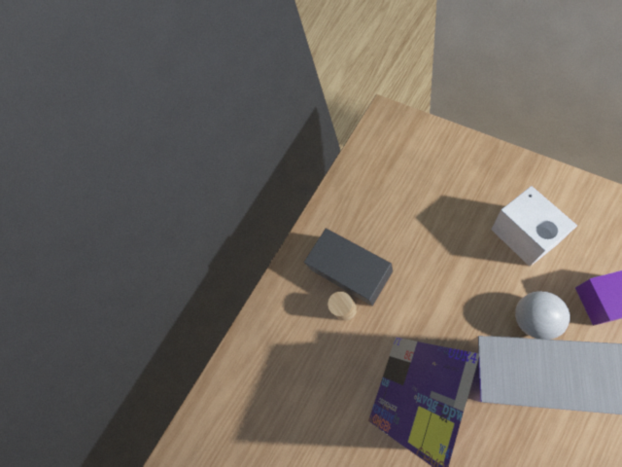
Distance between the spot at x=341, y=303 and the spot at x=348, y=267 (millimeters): 48 mm
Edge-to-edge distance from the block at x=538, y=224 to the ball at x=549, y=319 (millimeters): 39 mm
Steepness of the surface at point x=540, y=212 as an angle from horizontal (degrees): 0°
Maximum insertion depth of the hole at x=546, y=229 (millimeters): 23 mm
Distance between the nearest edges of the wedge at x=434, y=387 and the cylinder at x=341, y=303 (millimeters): 61 mm
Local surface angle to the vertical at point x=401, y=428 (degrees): 29°
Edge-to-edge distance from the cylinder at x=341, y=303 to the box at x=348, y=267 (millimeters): 7 mm
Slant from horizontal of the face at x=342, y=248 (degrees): 0°
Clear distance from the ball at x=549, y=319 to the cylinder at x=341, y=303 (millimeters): 196 mm
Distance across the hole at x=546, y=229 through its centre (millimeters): 24 mm
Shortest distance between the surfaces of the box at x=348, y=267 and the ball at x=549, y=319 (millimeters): 156 mm
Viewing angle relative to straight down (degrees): 23°
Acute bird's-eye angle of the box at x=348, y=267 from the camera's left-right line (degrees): 33°
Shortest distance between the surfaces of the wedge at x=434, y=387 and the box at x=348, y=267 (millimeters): 50 mm
